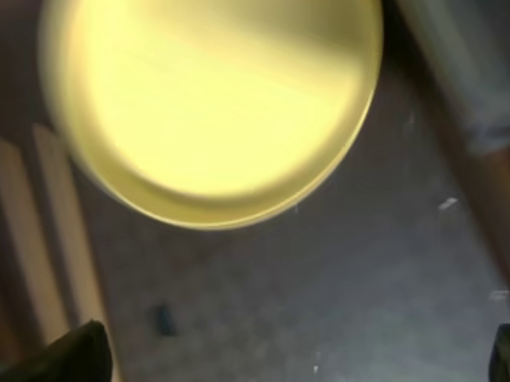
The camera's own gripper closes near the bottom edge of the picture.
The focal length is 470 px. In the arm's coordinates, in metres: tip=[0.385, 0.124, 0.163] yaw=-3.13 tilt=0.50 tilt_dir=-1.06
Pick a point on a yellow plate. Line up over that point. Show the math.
Yellow plate: pixel (211, 35)
Spot straight below the gripper: (373, 259)
Error right in the image ≈ -0.094 m
Error up in the image ≈ 0.129 m
Image right, in the arm's axes = (cos(yaw), sin(yaw)) = (cos(-3.13), sin(-3.13)) = (-1.000, -0.012)
Image up, in the arm's axes = (-sin(yaw), cos(yaw)) = (0.012, -1.000)
Move = error right × image right + error up × image up = -0.094 × (-1.000, -0.012) + 0.129 × (0.012, -1.000) = (0.096, -0.128) m
New position = tip + move = (0.385, 0.124) + (0.096, -0.128) = (0.481, -0.004) m
Length of the move = √(0.096² + (-0.128)²) = 0.160 m
Lined up to begin with (within 0.02 m)? 0.160 ≥ 0.02, so no
